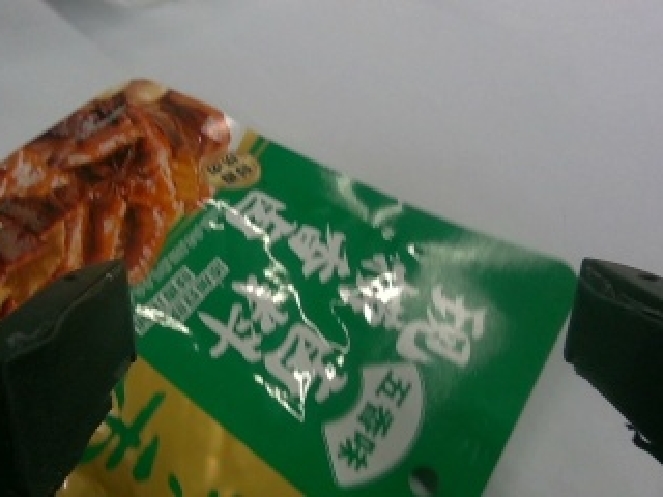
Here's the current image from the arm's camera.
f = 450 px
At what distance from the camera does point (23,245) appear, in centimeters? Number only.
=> 16.2
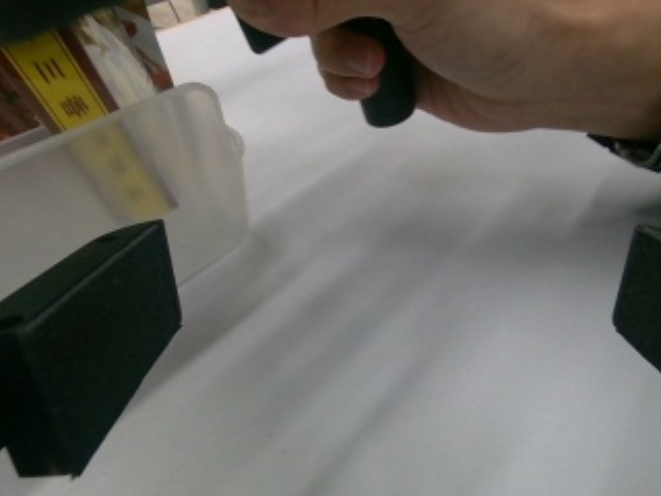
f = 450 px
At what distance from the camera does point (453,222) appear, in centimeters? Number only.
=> 23.1
